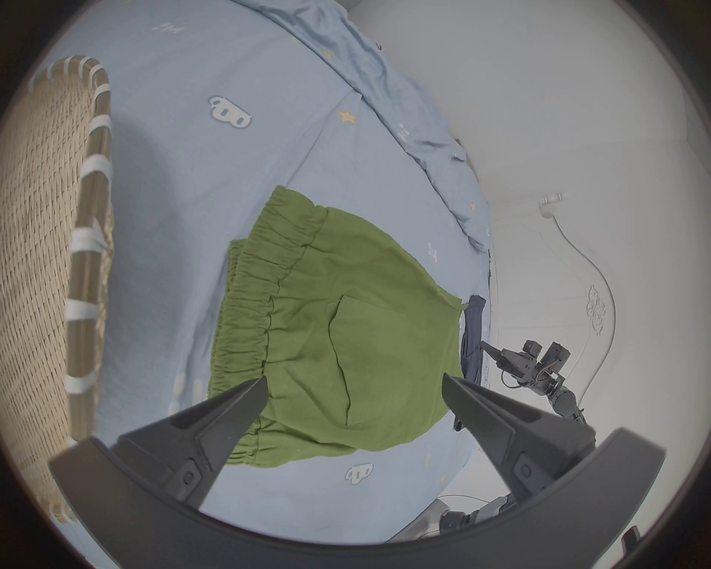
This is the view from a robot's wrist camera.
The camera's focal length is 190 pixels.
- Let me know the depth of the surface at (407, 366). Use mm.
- About 239 millimeters.
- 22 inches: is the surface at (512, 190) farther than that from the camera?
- Yep.
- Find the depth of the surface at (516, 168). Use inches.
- The camera is 41.6 inches from the surface at (516, 168).
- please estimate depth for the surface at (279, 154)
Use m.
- About 0.166 meters.
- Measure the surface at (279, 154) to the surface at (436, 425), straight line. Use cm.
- I get 55.4 centimeters.
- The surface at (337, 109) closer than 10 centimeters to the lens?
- Nope.
